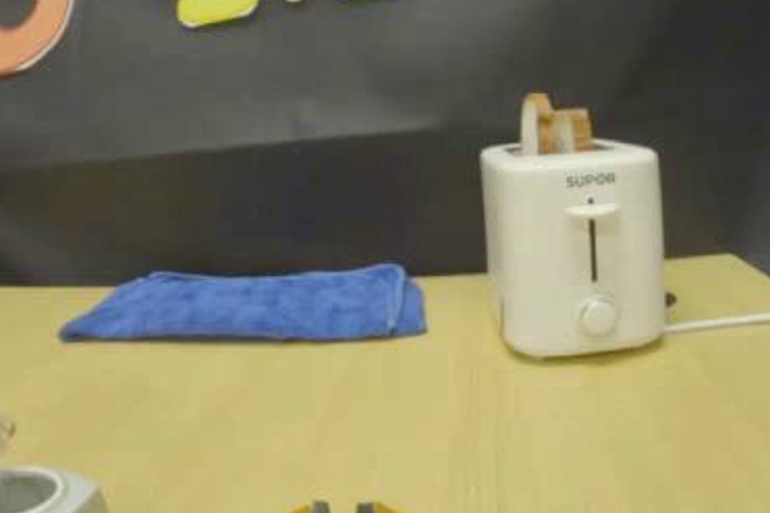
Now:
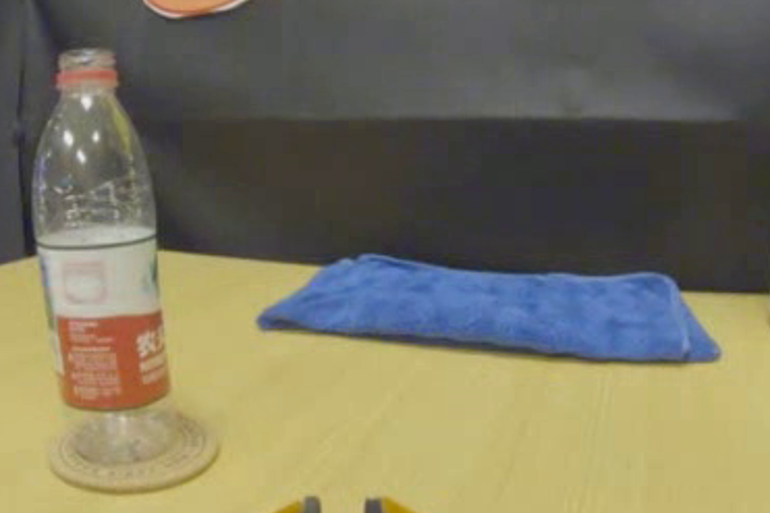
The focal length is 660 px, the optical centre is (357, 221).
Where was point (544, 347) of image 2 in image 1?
[277, 335]
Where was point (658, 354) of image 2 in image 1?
[369, 332]
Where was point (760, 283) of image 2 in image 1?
[481, 264]
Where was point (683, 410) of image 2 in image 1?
[381, 379]
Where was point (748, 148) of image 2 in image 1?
[457, 149]
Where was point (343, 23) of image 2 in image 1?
[116, 74]
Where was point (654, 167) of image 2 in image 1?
[378, 174]
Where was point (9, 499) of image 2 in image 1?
out of view
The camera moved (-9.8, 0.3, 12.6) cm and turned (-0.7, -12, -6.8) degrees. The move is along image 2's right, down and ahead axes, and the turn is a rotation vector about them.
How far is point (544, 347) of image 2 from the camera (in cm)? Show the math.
Match in image 1: (277, 335)
Lens distortion: too large to triangulate
Depth ≈ 45.7 cm
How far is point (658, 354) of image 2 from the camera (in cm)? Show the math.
Match in image 1: (369, 332)
Lens distortion: too large to triangulate
Depth ≈ 42.5 cm
